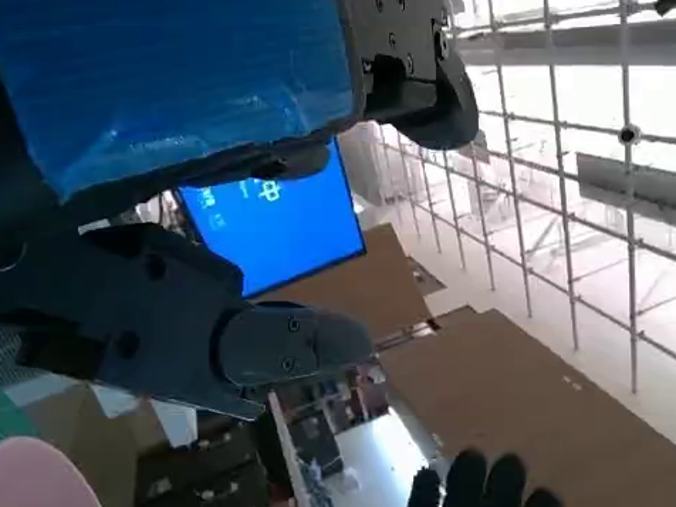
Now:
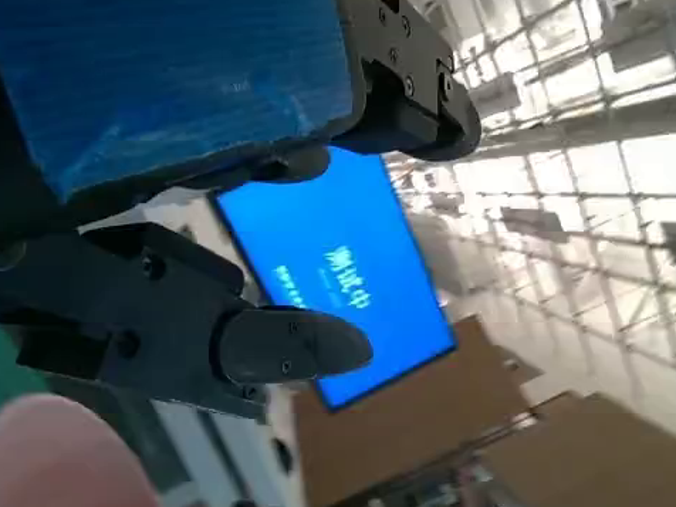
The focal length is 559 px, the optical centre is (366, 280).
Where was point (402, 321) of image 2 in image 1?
[314, 220]
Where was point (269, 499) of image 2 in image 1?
hidden
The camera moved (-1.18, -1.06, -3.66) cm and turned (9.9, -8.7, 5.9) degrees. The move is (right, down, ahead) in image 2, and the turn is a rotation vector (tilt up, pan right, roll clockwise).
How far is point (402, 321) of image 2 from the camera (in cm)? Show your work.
In image 1: (314, 220)
Lens distortion: small
Corrected for the turn = (314, 220) rotated by (-9.9, 8.7, -5.9) degrees = (398, 318)
Disparity in x = 398 - 402 = -4 px, too small to triangulate
Depth by eye ~ 124.9 cm
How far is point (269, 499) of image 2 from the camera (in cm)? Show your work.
In image 1: hidden, so can't triangulate
Depth by eye ~ 108.5 cm
